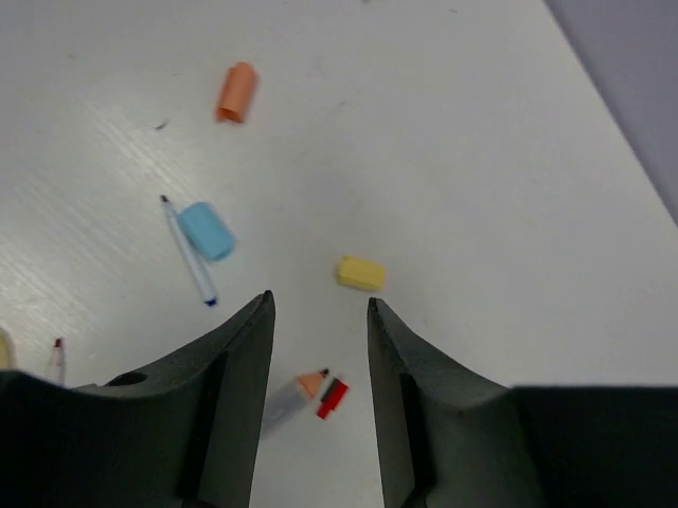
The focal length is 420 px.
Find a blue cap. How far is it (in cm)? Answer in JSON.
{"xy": [201, 224], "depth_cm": 29.8}
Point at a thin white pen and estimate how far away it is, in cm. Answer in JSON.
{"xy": [203, 283], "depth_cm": 31.5}
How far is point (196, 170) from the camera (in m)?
0.31
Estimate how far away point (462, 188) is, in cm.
40.3
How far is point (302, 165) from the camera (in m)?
0.34
